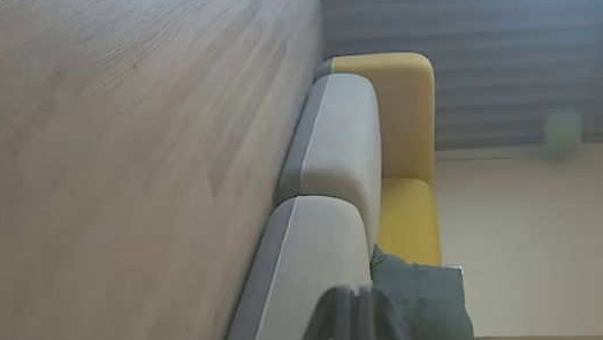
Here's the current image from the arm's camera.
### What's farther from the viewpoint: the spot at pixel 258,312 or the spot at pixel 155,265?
spot at pixel 258,312

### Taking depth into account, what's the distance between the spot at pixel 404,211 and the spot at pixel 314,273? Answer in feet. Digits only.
4.1

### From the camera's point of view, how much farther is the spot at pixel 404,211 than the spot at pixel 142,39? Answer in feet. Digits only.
5.2

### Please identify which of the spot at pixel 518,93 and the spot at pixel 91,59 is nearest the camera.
spot at pixel 91,59

